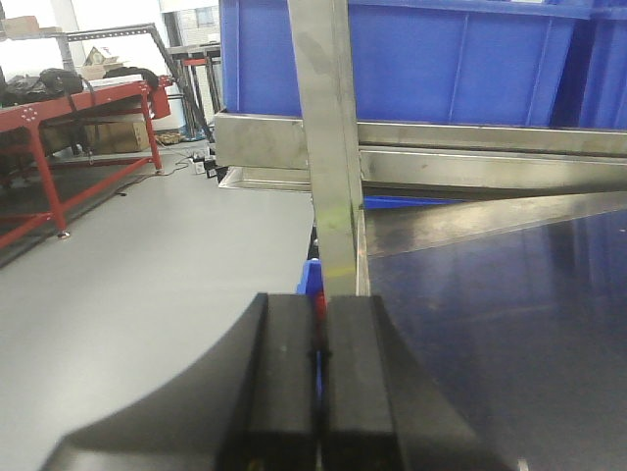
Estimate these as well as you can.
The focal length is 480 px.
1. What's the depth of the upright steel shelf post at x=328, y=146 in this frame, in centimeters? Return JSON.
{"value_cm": 59.0}
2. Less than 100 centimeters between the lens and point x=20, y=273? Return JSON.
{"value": false}
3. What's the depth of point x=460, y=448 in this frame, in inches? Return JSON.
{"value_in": 2.5}
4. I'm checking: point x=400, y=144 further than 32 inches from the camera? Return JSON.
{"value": false}
